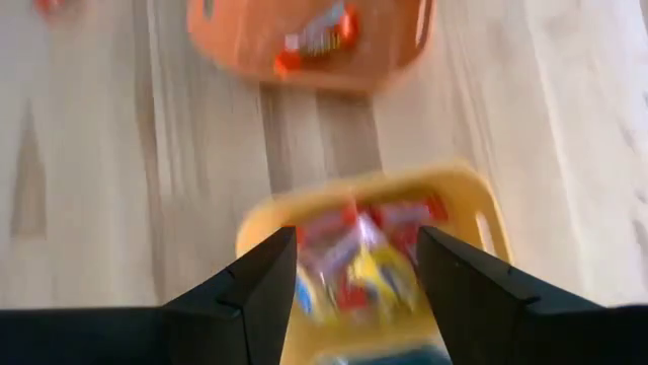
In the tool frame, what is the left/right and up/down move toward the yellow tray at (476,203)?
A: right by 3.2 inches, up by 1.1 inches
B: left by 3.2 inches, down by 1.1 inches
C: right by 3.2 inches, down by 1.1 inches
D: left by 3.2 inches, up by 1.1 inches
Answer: C
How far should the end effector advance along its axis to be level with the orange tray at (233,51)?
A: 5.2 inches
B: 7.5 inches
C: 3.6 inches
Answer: B
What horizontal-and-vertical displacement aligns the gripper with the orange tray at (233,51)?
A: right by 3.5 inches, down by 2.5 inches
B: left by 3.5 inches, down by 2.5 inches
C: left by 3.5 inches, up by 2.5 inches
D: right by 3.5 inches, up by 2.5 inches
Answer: C
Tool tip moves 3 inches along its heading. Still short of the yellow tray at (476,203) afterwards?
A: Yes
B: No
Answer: A
